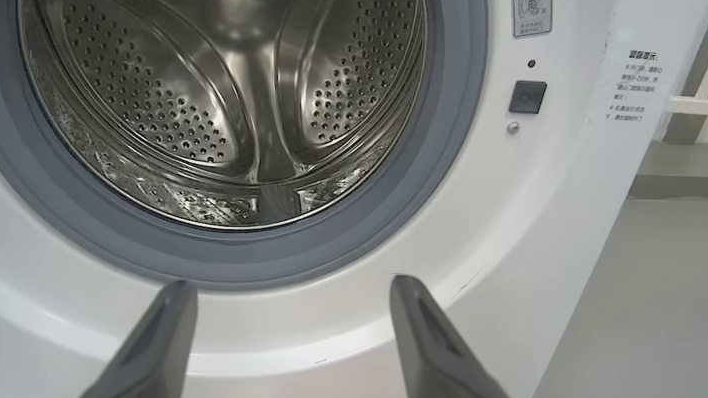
[request] What's the depth to the spot at (527, 308)? Round it.
[reply] 41cm
[request] What's the depth to the washing machine at (289, 329)? Round it.
[reply] 43cm
[request] What's the depth to the spot at (289, 253)? Round it.
[reply] 40cm
[request] What's the depth to the spot at (60, 333)? Round it.
[reply] 39cm
[request] What's the depth to the spot at (110, 259)? Round it.
[reply] 37cm
[request] What's the depth to the spot at (641, 198)? Round it.
[reply] 141cm
